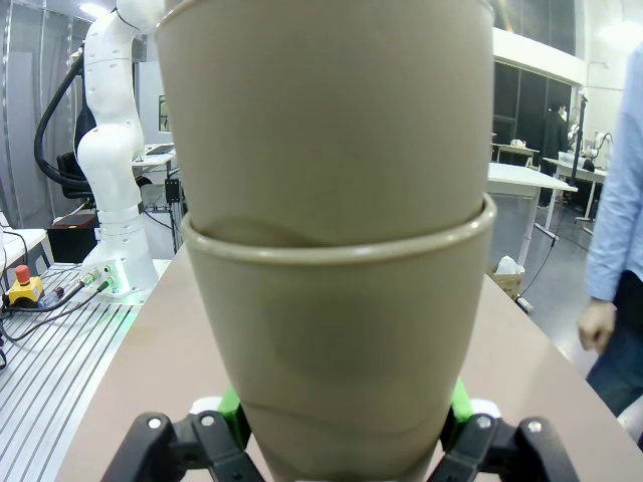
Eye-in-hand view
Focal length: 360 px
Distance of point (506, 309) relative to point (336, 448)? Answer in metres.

In the real scene, point (336, 448) and point (506, 309) are separated by 0.547 metres, point to point.

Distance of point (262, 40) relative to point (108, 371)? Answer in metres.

In the real scene, point (108, 371) and point (262, 40) are separated by 0.448 metres, point to point.

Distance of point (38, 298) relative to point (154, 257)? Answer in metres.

In the real scene, point (154, 257) and point (38, 298) are separated by 1.806 metres, point to point.

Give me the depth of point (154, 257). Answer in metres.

Point (154, 257) has a depth from the camera of 2.426 metres.

